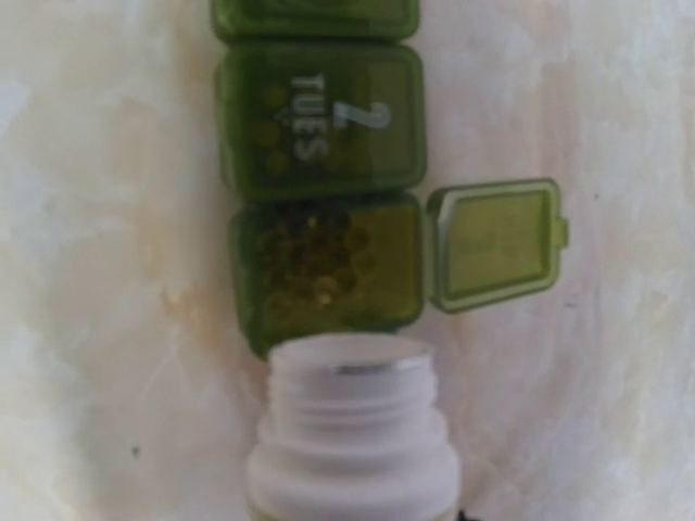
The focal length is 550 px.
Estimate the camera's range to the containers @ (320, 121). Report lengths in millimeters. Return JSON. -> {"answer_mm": 98}
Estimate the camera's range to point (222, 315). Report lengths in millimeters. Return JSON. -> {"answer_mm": 119}
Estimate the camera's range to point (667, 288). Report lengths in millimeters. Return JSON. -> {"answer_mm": 204}
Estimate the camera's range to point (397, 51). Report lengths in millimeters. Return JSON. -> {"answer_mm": 102}
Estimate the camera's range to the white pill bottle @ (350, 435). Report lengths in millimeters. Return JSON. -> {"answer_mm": 69}
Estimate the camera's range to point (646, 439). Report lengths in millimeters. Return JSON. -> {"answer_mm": 217}
